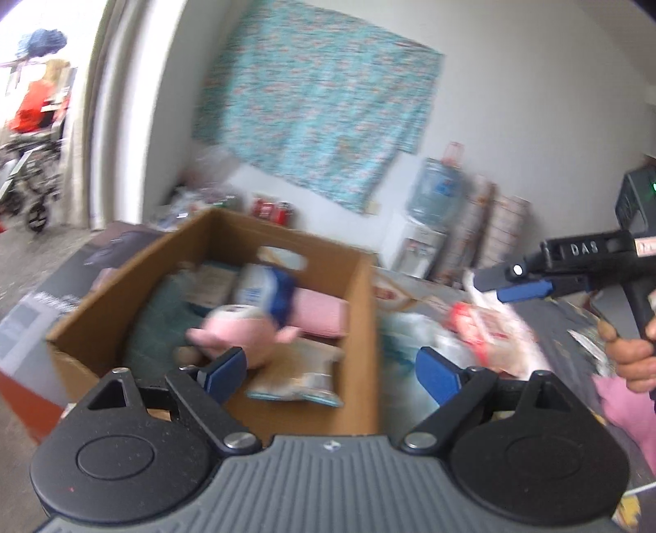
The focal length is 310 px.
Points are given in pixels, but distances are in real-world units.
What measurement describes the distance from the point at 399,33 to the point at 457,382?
75.99 inches

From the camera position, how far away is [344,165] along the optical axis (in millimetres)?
1718

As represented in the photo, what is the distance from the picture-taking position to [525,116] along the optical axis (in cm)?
150.9

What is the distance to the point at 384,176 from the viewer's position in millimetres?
1759

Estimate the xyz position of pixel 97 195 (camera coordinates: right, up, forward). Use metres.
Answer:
(-1.130, 0.403, 1.121)

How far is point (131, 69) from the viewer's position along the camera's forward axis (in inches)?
36.44

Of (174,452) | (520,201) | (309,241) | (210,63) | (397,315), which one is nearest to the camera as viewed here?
(174,452)

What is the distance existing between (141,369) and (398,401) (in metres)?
0.272

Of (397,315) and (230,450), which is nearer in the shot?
(230,450)

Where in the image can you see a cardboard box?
[361,328]

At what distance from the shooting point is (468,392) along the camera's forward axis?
3.20 inches

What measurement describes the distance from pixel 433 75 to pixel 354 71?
46.7 centimetres

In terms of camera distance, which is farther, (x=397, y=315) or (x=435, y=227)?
(x=435, y=227)

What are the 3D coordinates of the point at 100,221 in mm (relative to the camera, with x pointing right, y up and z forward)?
(-1154, 290, 1191)

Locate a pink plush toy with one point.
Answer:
(241, 336)

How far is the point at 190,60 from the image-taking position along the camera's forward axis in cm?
114.6

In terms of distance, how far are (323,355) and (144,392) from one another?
29.7cm

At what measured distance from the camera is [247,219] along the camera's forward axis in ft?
1.616

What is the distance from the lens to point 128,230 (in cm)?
61.1
